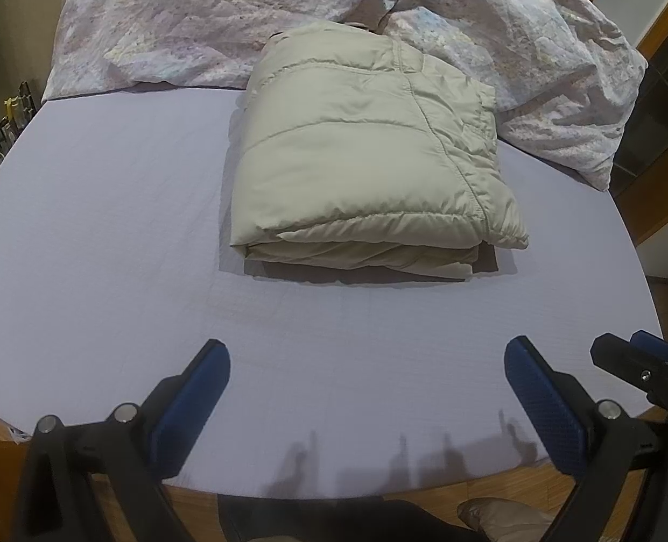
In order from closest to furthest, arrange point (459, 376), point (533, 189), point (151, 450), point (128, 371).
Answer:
point (151, 450), point (128, 371), point (459, 376), point (533, 189)

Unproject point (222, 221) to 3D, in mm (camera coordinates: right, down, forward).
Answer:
(-117, -49, 326)

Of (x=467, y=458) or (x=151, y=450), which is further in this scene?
(x=467, y=458)

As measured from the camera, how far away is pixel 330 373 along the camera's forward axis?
0.28 metres

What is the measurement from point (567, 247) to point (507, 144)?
22.6 cm

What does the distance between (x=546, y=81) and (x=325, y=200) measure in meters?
0.47

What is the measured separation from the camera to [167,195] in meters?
0.33

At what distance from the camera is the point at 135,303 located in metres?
0.27

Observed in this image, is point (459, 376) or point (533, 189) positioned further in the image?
point (533, 189)

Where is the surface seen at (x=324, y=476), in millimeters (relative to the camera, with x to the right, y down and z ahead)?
(-12, 172, 238)

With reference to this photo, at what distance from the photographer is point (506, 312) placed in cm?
34.9

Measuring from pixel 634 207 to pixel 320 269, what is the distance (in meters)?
1.81

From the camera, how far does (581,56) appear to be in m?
0.35

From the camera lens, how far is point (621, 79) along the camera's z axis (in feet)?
1.28

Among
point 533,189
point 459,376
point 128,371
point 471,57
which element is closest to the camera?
point 128,371

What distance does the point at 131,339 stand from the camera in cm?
25.3

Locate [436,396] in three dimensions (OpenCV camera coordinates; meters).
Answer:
(0.095, 0.121, 0.289)

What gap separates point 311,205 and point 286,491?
0.23 metres

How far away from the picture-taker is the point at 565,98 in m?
0.43

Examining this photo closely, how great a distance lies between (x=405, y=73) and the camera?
0.32 m

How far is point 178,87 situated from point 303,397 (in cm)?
46.1

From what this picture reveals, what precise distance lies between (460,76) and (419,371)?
0.35m

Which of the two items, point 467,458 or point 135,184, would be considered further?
point 135,184
